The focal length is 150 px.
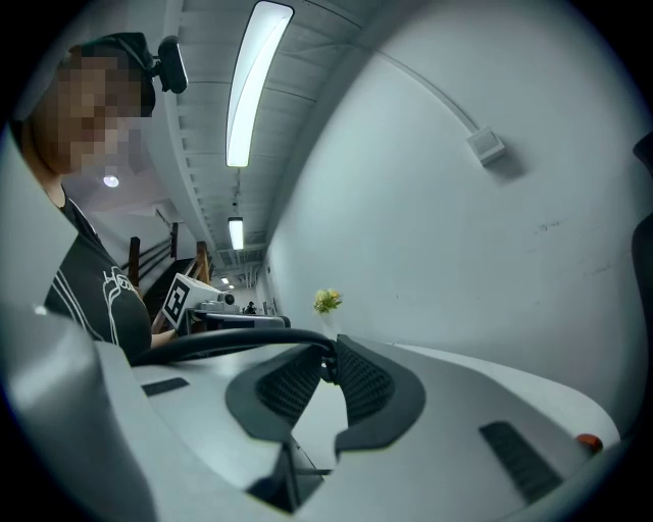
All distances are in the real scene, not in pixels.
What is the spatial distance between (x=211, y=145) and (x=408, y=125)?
170.2 centimetres

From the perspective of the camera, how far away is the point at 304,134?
1222 millimetres

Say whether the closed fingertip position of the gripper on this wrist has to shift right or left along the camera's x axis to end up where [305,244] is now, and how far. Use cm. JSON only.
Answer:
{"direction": "left", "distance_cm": 20.3}

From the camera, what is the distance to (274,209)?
7.668 feet

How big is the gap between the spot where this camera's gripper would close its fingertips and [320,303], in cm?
62.7

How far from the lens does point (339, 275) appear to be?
1024 mm

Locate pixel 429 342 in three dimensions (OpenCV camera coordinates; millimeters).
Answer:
(409, 327, 515)

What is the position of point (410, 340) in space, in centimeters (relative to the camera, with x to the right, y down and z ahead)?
(36.7, 35.0, 59.2)

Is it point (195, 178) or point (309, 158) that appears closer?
point (309, 158)

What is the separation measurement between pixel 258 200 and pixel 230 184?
0.542m

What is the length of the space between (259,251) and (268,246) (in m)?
0.868

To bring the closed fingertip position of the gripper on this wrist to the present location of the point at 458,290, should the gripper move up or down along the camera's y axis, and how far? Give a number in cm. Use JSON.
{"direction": "down", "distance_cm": 4.4}

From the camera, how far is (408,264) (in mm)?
585

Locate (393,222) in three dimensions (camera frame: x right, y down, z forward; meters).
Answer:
(0.282, -0.166, 0.624)

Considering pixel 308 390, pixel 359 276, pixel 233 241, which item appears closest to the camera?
pixel 308 390

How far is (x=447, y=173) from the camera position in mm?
399

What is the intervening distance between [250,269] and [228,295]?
419.3 centimetres

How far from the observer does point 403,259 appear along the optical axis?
0.605m

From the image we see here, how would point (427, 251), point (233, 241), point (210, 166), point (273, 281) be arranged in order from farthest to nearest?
point (273, 281)
point (233, 241)
point (210, 166)
point (427, 251)

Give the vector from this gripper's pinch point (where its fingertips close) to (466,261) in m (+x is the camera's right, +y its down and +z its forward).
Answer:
(0.451, -0.052, 0.288)

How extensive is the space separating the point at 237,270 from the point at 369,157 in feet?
13.845

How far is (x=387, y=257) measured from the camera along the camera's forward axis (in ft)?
2.215

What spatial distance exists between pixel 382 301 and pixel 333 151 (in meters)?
0.981

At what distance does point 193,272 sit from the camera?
6.162ft

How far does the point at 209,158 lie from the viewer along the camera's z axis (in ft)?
3.983

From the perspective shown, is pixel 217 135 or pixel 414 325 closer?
pixel 414 325

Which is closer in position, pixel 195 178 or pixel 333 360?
pixel 333 360
